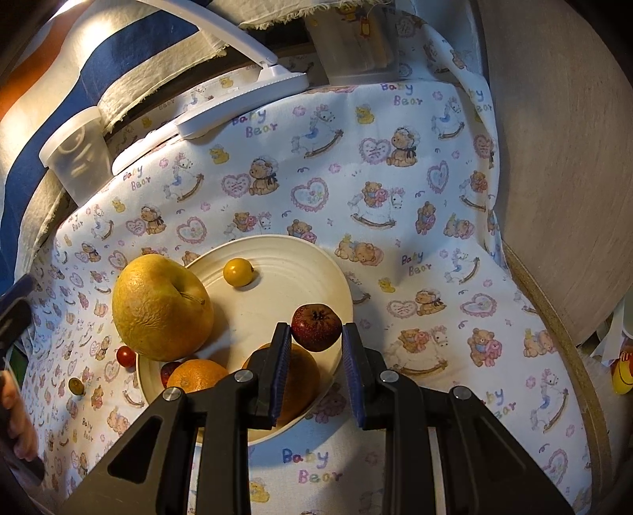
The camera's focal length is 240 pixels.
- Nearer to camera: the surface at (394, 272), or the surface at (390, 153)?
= surface at (390, 153)
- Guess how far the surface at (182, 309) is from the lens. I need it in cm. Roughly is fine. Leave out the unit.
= 15
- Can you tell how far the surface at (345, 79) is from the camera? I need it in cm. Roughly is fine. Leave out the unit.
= 17
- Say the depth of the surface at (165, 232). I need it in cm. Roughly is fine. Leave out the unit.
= 23
